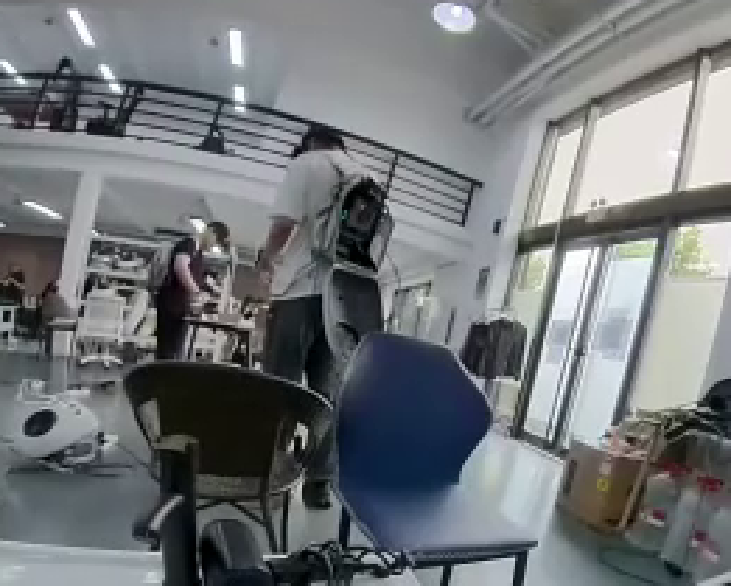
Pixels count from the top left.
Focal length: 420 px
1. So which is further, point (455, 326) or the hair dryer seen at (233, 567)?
Point (455, 326)
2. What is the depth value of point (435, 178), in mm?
6317 millimeters
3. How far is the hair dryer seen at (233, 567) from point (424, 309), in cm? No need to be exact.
564 centimeters
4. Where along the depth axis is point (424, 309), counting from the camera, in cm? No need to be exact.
595 centimeters
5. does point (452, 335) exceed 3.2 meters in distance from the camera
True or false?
True
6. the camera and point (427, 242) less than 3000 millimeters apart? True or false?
False
